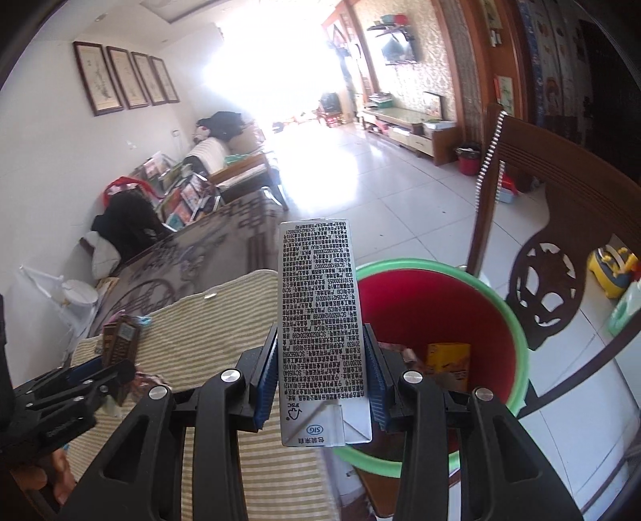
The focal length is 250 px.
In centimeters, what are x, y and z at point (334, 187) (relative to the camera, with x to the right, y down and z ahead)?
(13.5, -80.8, 230.2)

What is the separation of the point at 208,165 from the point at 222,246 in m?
1.838

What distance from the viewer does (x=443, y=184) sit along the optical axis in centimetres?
183.2

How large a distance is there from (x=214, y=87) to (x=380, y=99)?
240.5 cm

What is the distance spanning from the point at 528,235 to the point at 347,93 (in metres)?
4.318

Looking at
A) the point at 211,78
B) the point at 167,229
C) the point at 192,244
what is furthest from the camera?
the point at 211,78

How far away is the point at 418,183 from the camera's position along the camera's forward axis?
194.9 centimetres

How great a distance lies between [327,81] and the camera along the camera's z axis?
3893 mm

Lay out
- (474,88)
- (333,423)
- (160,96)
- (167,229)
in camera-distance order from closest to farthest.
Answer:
(333,423), (167,229), (474,88), (160,96)

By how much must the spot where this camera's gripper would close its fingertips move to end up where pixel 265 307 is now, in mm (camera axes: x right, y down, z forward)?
(-87, 22, 249)

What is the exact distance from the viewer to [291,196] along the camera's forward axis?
242.8 centimetres

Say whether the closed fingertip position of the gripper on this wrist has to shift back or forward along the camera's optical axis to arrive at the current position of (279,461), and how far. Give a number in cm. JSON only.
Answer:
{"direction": "forward", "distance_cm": 7.8}

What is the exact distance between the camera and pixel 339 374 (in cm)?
9.6

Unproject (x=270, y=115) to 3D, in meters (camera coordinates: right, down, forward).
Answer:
(-1.047, -3.219, 4.310)

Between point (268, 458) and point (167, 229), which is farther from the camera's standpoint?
point (167, 229)

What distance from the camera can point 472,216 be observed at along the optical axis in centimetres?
146.3

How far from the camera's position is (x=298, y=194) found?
2422 mm

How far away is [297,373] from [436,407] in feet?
0.190

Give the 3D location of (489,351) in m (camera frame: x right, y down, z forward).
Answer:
(0.209, 0.099, 0.241)

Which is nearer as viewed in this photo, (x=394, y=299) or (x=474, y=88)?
(x=394, y=299)

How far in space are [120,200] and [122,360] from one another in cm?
107.4

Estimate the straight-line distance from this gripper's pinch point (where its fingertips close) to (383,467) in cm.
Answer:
12.7

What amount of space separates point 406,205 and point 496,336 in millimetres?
1689

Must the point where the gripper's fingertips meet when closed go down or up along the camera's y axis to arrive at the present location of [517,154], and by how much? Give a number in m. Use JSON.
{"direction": "up", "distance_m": 0.225}

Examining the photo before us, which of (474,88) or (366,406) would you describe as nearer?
(366,406)

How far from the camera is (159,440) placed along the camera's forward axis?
45mm

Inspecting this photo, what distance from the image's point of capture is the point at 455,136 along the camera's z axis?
189.3cm
